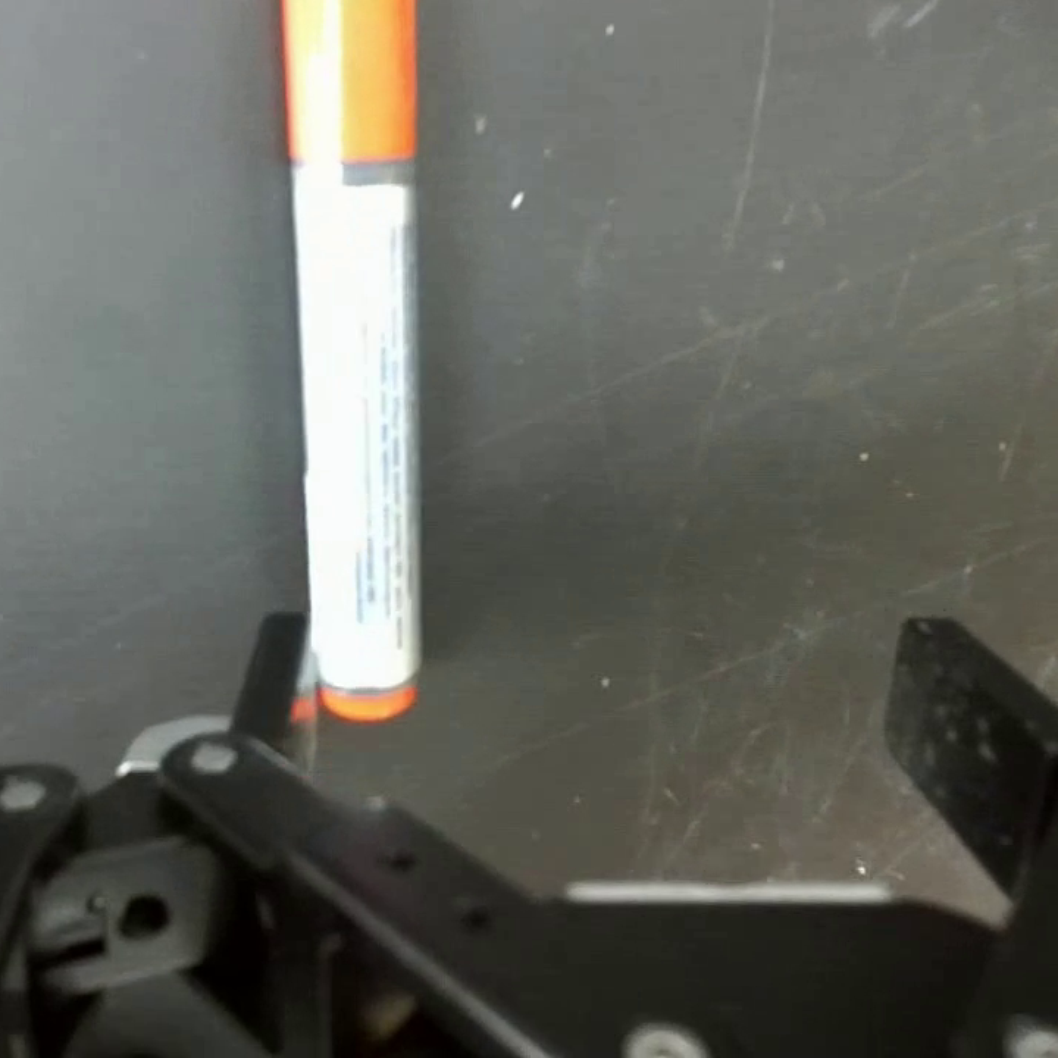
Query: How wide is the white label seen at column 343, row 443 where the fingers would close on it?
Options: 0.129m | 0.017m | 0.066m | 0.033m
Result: 0.017m
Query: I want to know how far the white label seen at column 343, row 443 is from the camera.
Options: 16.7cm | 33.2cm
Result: 16.7cm
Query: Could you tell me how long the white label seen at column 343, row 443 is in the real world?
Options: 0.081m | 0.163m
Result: 0.081m
